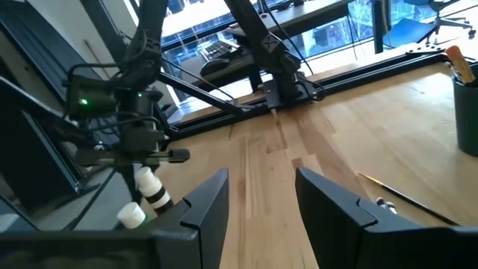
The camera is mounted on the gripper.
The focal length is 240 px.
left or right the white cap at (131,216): left
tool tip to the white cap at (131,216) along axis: 5.8 inches
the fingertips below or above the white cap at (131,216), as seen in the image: above
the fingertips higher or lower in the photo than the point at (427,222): higher
